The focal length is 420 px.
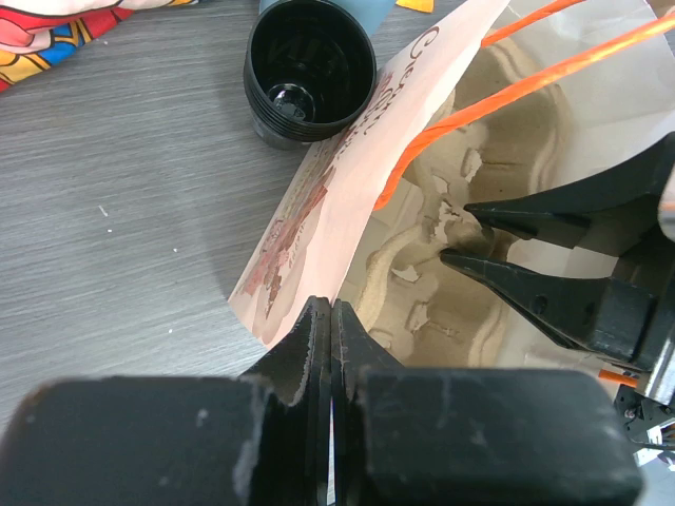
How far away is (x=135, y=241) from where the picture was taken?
36.2cm

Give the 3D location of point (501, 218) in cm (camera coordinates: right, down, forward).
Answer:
(8.2, -1.8, 20.9)

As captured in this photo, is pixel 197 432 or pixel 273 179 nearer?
pixel 197 432

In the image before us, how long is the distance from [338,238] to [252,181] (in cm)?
26.2

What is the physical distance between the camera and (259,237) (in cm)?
39.3

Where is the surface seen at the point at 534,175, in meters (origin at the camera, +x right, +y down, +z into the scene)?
(0.112, -0.045, 0.235)

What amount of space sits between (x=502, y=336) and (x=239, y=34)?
0.348m

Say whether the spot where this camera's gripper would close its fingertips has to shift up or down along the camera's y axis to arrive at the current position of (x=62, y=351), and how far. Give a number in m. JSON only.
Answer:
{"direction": "down", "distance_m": 0.063}

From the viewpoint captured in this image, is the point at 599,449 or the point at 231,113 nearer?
the point at 599,449

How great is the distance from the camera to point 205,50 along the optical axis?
14.80 inches

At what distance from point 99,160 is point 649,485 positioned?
74.6 cm

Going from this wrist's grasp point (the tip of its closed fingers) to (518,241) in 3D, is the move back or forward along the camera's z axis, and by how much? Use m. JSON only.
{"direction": "forward", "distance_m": 0.076}

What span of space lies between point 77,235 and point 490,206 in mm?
330

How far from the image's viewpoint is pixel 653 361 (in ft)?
0.398

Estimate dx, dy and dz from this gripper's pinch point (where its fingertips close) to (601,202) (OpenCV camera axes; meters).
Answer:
(0.099, -0.037, 0.000)

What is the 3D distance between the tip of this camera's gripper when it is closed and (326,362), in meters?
0.061

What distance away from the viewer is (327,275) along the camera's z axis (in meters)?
0.145

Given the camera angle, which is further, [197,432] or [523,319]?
[523,319]

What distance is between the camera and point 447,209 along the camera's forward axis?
0.210 meters

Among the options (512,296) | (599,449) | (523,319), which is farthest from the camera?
(523,319)

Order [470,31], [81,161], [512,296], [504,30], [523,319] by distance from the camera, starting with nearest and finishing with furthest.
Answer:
[470,31] < [512,296] < [504,30] < [523,319] < [81,161]

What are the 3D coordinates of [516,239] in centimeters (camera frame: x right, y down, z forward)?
(9.7, -0.8, 22.5)

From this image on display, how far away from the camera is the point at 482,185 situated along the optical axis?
0.262 metres

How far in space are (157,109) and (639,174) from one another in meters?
0.362

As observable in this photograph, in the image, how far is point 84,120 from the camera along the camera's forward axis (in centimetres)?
34.9

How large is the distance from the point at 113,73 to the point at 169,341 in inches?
9.41

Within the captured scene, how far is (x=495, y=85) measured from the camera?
23.0cm
